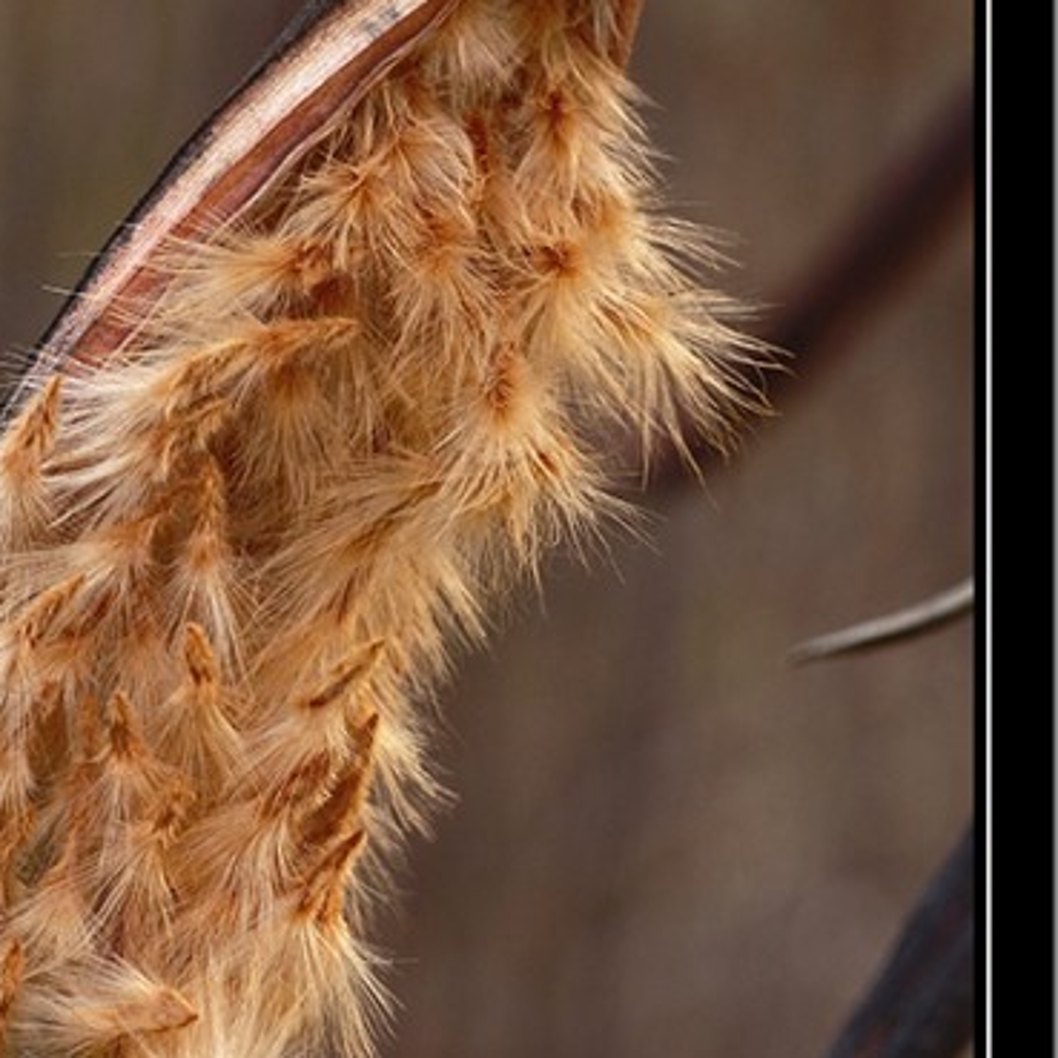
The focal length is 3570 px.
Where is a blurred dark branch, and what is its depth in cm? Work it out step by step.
Location: (861, 262)
Endpoints: (666, 491), (973, 90)
Span in the image = sqrt((973 - 666)^2 + (491 - 90)^2) = 505 px
True span ≈ 4.3 cm
Depth = focal length * true span / span in the image = 3570 * 4.3 / 505 = 30.4 cm
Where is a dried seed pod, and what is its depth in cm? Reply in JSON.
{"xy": [270, 551], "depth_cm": 22.3}
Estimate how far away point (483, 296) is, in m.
0.23
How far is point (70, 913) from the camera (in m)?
0.21
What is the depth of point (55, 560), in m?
0.22
